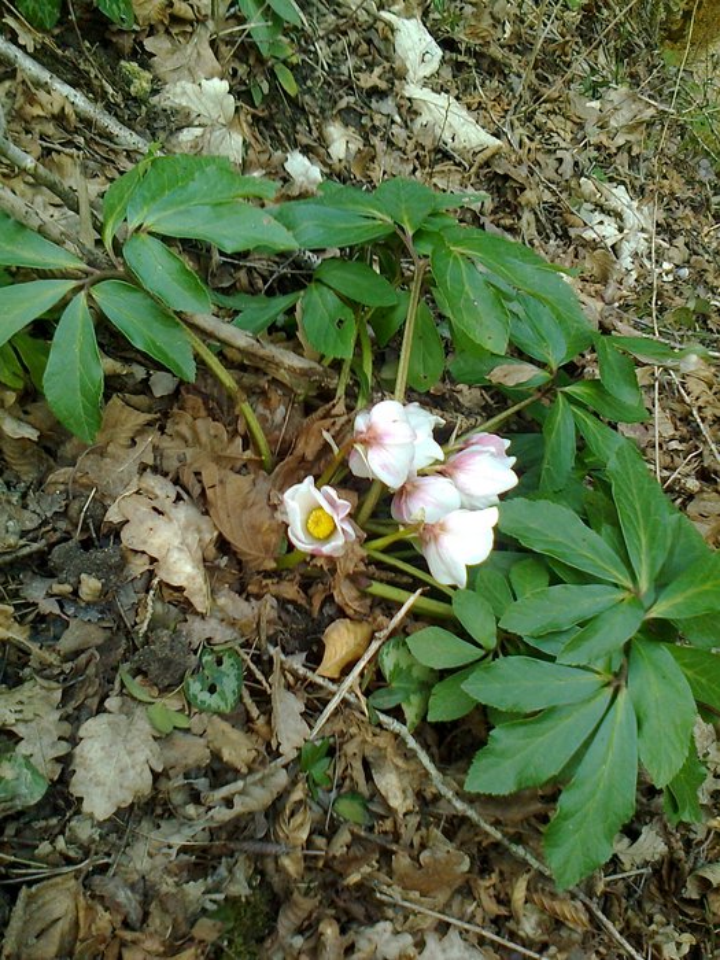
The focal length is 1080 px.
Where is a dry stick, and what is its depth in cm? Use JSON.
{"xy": [362, 664], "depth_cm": 64.4}
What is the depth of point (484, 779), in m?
0.587
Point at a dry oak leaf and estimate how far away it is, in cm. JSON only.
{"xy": [168, 535], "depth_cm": 62.8}
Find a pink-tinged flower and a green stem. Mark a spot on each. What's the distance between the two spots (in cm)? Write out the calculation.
Pink-tinged flower: pixel (383, 445), depth ≈ 61.7 cm
Green stem: pixel (236, 397), depth ≈ 65.1 cm
Offset across the image ≈ 9.3 cm
Depth offset = 65.1 - 61.7 = 3.4 cm
Total distance = √(offset across the image² + depth offset²) = √(9.3² + 3.4²) = 9.9 cm
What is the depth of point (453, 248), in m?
0.622
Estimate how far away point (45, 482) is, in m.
0.618
